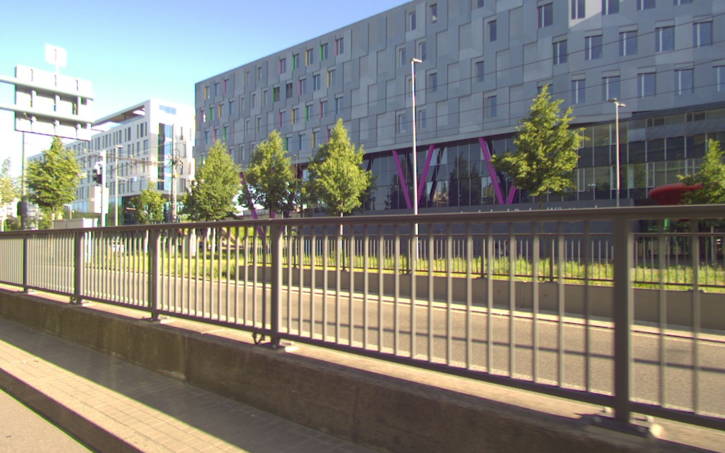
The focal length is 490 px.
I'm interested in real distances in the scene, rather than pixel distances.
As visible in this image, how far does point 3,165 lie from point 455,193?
4065 cm

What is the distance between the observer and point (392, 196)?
194ft

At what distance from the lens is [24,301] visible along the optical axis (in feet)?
23.5

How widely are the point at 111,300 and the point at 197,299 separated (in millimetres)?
2159

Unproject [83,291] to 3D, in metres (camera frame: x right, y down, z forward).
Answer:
(-3.56, 0.81, 6.11)

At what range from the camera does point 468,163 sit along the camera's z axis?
52.3 meters

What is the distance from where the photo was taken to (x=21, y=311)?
7214 mm

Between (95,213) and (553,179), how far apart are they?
28428 mm

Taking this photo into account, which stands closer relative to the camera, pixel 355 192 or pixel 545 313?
pixel 545 313

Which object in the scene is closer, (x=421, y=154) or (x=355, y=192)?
(x=355, y=192)

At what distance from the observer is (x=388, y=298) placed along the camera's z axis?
473 inches

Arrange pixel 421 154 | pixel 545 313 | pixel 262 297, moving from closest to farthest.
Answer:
pixel 545 313
pixel 262 297
pixel 421 154

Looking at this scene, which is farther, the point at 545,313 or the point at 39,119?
the point at 39,119

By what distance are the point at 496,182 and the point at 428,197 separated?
9.02 m

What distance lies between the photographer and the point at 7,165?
3397cm

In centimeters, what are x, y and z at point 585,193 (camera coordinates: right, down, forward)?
(2007, -294, 4496)

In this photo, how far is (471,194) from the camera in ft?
171

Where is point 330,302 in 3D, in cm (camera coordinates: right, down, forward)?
(-79, 176, 1175)

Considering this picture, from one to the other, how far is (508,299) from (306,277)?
6252 mm

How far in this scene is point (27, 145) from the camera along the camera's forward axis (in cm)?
3044

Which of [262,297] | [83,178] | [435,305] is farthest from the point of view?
[83,178]

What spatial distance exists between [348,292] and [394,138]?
4527cm

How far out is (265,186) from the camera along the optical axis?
49925mm
